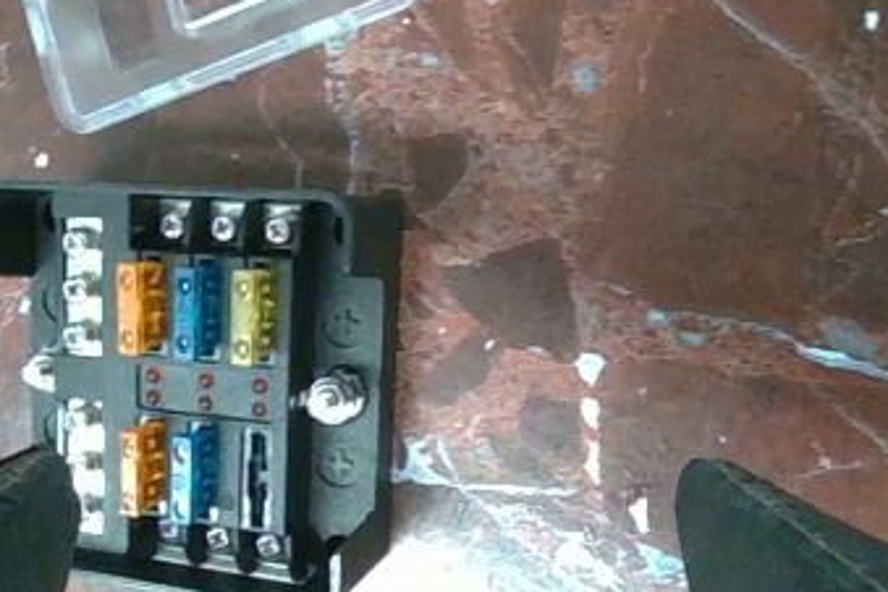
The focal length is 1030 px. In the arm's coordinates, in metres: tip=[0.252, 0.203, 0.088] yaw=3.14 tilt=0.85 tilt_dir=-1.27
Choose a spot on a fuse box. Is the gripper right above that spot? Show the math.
Fuse box: pixel (192, 396)
Spot straight below the gripper: (473, 408)
Gap right in the image ≈ -0.054 m
Gap up in the image ≈ 0.004 m
Image right, in the arm's axes = (cos(yaw), sin(yaw)) = (cos(3.14), sin(3.14)) = (-1.000, 0.002)
Image up, in the arm's axes = (-sin(yaw), cos(yaw)) = (-0.002, -1.000)
Move = gap right × image right + gap up × image up = -0.054 × (-1.000, 0.002) + 0.004 × (-0.002, -1.000) = (0.054, -0.004) m
Goal = tip + move = (0.252, 0.203) + (0.054, -0.004) = (0.306, 0.199) m
Length of the move = √(0.054² + (-0.004)²) = 0.054 m
Lined up (within 0.02 m)? 0.054 ≥ 0.02, so no
